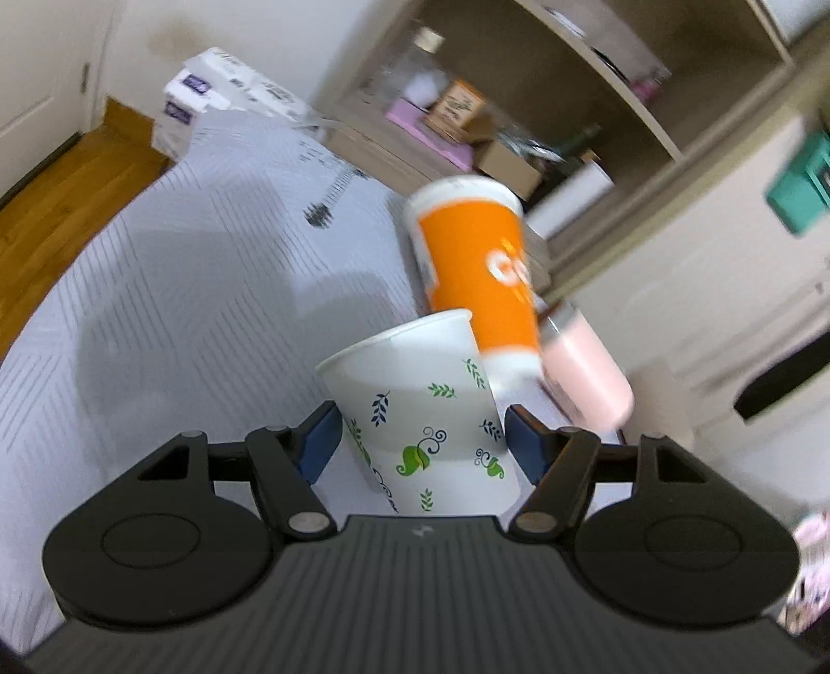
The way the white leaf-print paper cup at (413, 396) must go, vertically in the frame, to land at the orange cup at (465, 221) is up.
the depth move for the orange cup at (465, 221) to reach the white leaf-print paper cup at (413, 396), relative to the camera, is closer
